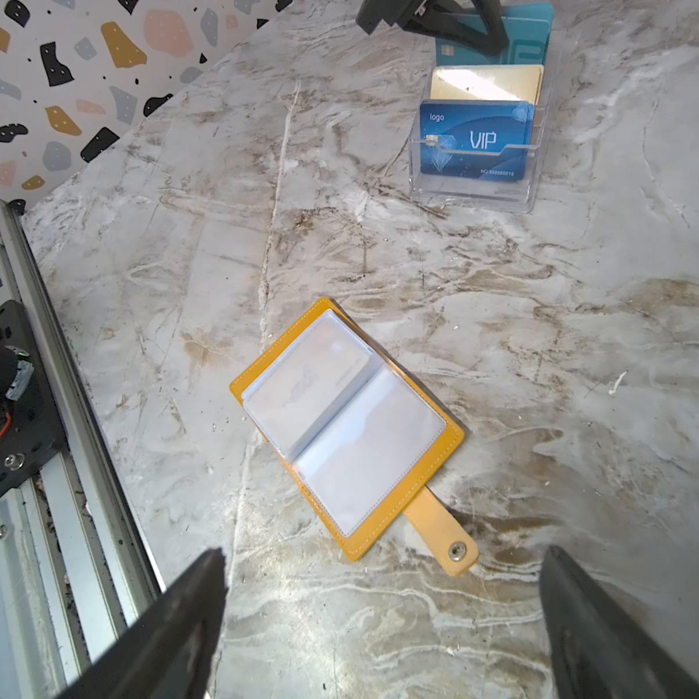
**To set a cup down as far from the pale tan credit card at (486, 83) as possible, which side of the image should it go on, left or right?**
Left

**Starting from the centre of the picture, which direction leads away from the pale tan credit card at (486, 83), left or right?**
Left

